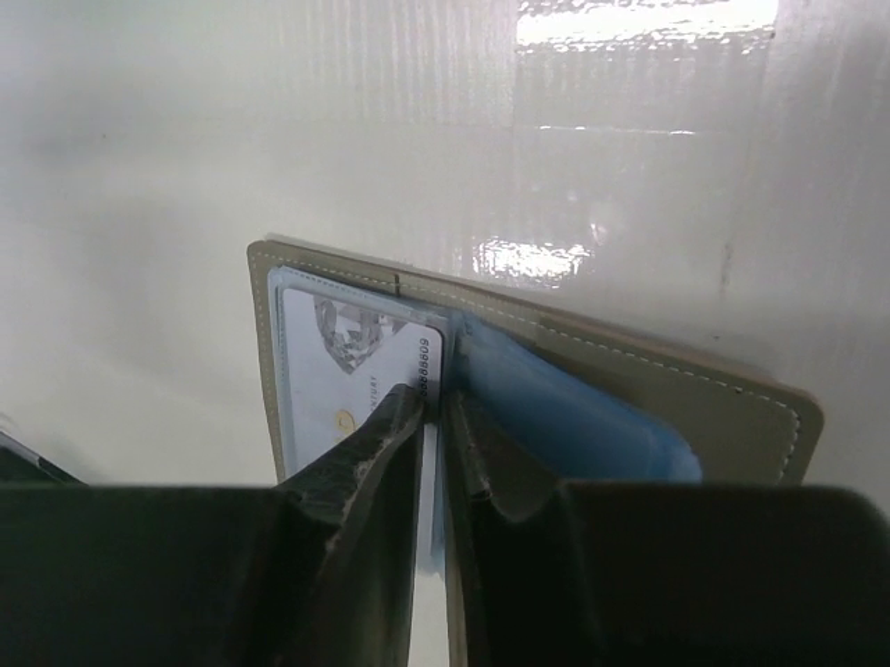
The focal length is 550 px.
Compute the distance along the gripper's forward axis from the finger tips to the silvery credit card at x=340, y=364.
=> 1.4 centimetres
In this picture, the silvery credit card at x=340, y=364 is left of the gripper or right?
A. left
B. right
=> A
